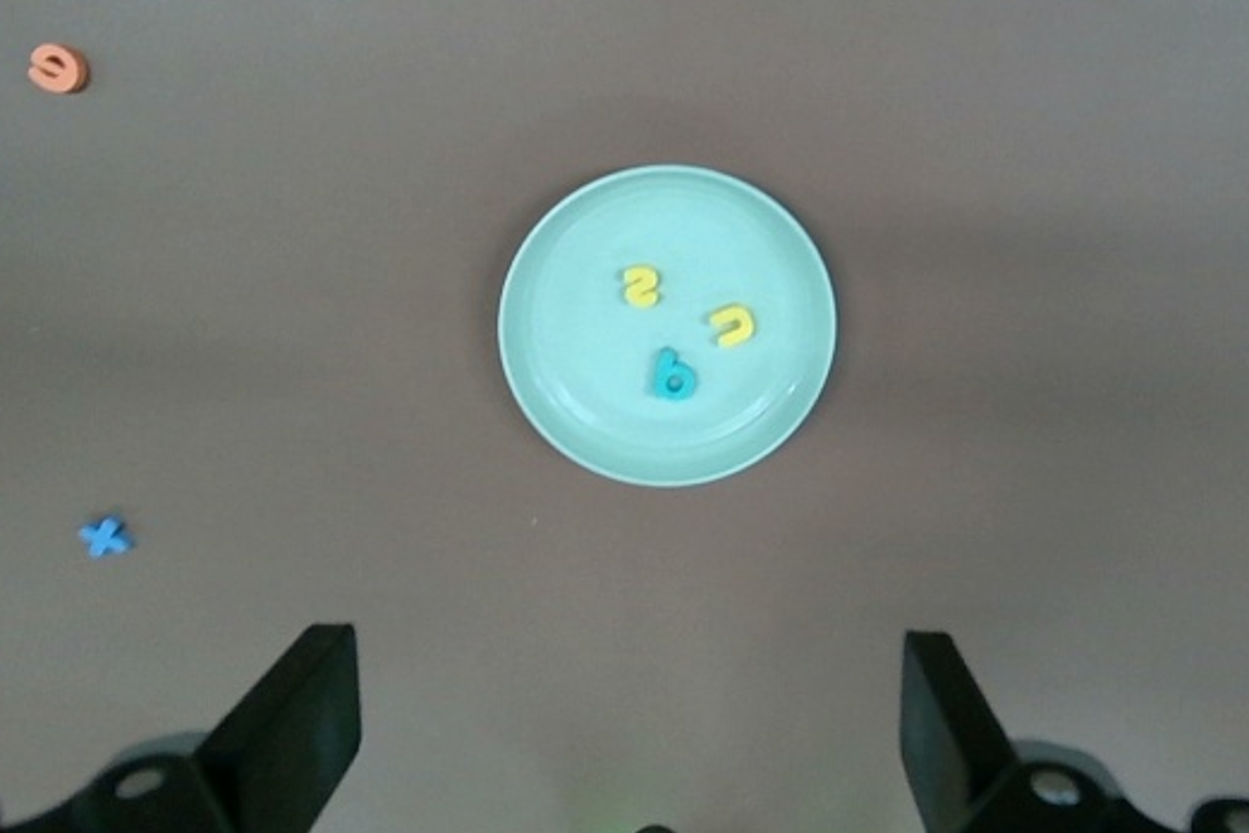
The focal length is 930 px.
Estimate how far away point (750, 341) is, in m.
0.57
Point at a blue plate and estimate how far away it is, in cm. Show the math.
Location: (671, 312)
Edges: (498, 325), (833, 325)
Size in pixels = 833 − 498 = 335 px
True size ≈ 19.8 cm
Distance = focal length × true size ÷ size in pixels = 930 × 19.8 ÷ 335 = 55.0 cm
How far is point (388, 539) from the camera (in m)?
0.61
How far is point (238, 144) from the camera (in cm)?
53.3
